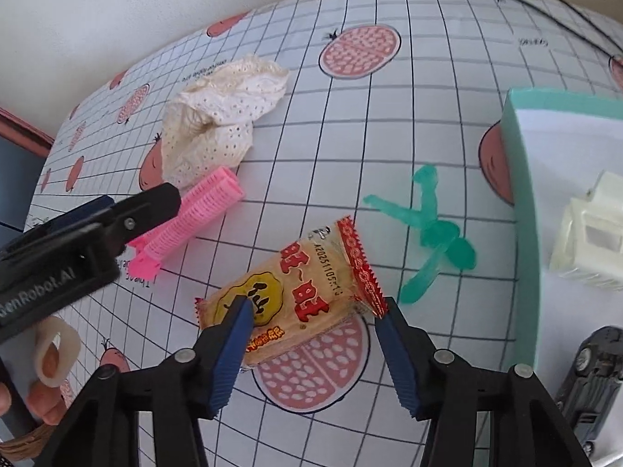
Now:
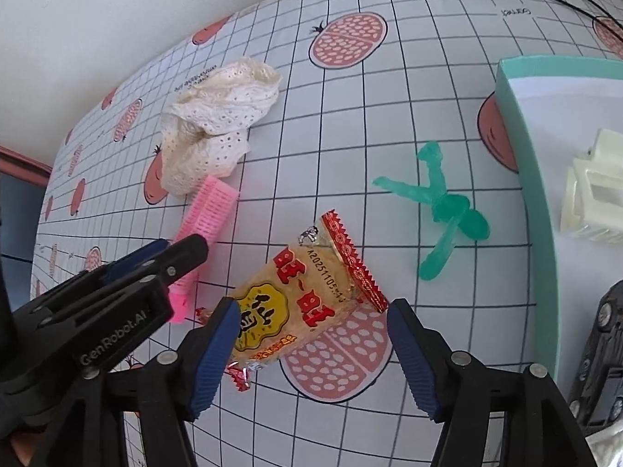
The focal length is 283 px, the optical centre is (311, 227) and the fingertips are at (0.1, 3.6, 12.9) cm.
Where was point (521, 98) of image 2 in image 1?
[526, 129]
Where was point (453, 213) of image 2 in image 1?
[441, 240]
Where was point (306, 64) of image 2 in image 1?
[315, 71]
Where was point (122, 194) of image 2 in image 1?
[117, 178]
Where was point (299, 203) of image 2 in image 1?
[289, 210]
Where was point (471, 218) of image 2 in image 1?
[459, 246]
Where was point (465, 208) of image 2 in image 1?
[455, 235]
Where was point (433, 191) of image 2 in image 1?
[424, 215]
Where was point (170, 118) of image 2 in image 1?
[175, 106]
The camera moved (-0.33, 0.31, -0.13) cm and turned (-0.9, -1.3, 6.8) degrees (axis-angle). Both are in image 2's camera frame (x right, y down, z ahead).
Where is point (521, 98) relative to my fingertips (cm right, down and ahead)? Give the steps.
Same point in image 1: (526, 129)
Lens distortion: too large to triangulate
Estimated depth ≈ 11.2 cm
Right of the camera ≈ 11.7 cm
Down from the camera ≈ -7.2 cm
From the fingertips = (right, down, depth) − fingertips = (11.7, -7.2, 11.2) − (0.1, 3.6, 12.9) = (11.6, -10.8, -1.7) cm
Would the fingertips close on that exact spot? no
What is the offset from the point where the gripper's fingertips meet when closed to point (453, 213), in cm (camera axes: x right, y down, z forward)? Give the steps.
Same point in image 1: (441, 240)
Lens distortion: too large to triangulate
Estimated depth ≈ 11.4 cm
Right of the camera ≈ 6.3 cm
Down from the camera ≈ -0.6 cm
From the fingertips = (right, down, depth) − fingertips = (6.3, -0.6, 11.4) − (0.1, 3.6, 12.9) = (6.2, -4.2, -1.5) cm
Would the fingertips close on that exact spot? no
